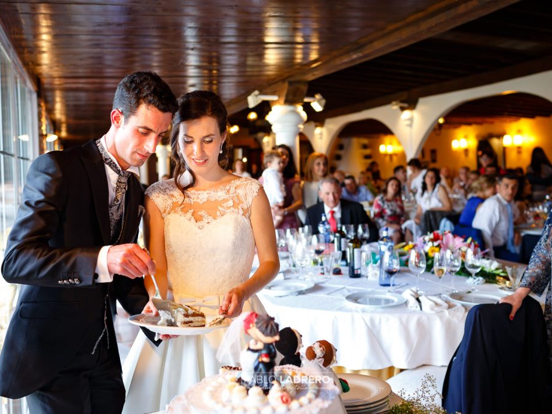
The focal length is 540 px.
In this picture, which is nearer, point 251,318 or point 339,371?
point 251,318

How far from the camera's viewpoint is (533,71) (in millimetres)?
8441

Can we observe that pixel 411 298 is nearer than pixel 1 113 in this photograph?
Yes

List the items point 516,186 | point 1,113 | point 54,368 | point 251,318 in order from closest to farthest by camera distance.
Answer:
point 251,318, point 54,368, point 1,113, point 516,186

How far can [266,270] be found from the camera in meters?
1.99

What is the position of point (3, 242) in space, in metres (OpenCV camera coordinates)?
(-1.85, 0.24, 3.72)

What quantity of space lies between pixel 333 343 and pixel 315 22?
9.36 feet

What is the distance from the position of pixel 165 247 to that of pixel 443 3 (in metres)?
3.16

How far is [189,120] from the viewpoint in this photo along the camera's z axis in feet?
6.54

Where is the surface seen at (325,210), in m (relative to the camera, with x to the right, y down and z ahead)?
(0.44, 0.03, 4.84)

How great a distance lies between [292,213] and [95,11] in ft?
10.1

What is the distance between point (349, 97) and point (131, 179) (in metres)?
10.9

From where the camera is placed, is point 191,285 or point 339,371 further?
point 339,371

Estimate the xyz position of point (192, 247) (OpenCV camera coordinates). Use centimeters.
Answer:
(-33, 16, 214)

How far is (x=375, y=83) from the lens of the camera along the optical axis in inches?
417

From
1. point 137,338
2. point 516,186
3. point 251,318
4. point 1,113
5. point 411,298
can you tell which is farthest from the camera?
point 516,186

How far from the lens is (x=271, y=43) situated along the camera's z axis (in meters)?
5.26

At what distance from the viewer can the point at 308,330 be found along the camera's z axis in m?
2.73

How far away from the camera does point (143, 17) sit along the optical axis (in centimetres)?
418

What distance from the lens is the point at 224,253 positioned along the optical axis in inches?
84.2

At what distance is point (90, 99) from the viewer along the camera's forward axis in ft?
30.2

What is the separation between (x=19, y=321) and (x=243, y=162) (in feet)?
23.9

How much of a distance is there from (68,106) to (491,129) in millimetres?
12027
